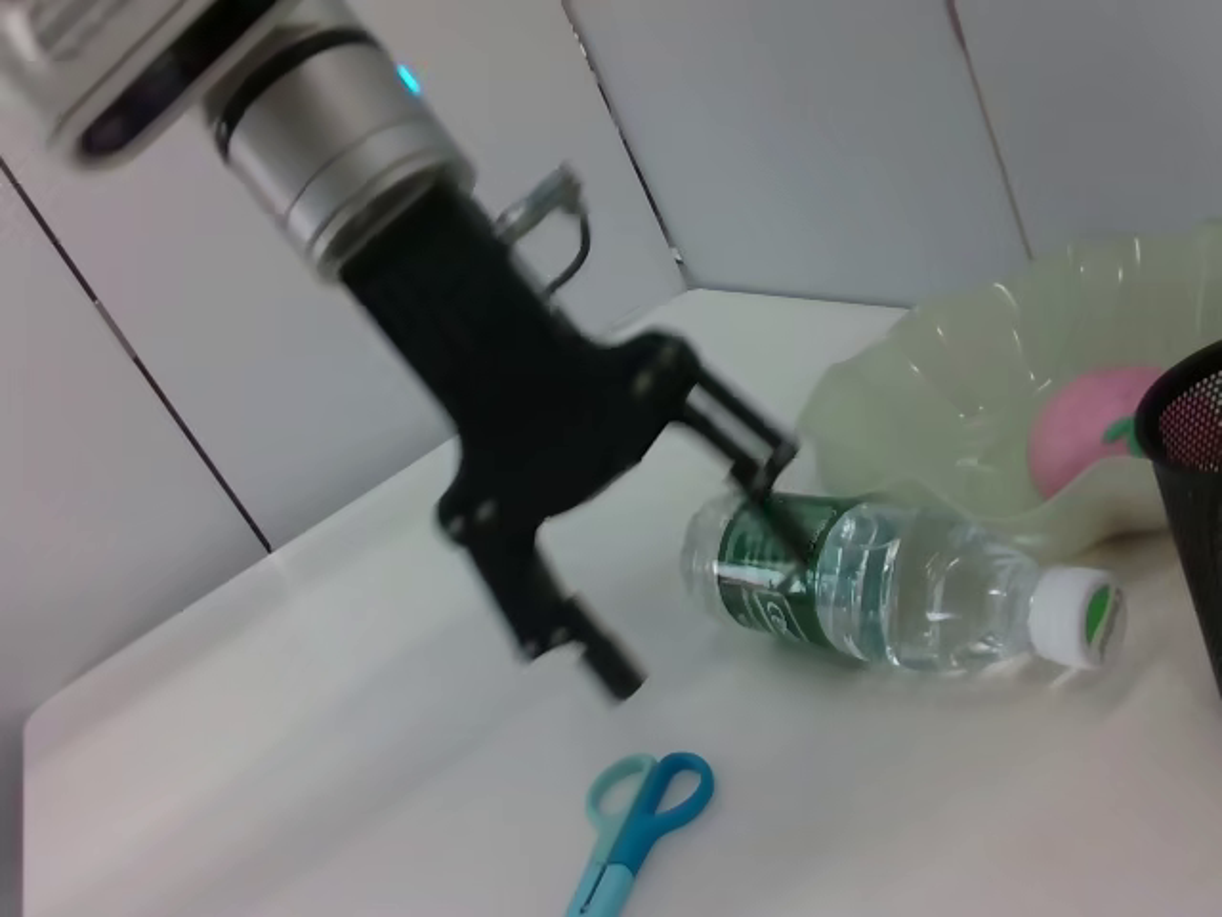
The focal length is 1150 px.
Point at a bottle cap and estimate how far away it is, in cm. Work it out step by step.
Position in the image: (1075, 621)
Edges: (1077, 568), (1077, 667)
Apparent span = 667 - 568 = 99 px
Real span: about 3.2 cm
Depth = focal length * real span / apparent span = 1150 * 3.2 / 99 = 37.2 cm
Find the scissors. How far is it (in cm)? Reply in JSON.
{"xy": [631, 831], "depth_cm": 42.1}
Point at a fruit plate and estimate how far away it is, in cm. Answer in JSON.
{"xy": [919, 421], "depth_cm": 55.4}
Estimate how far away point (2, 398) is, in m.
0.777
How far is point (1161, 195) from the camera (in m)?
0.526
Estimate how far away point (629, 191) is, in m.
0.940
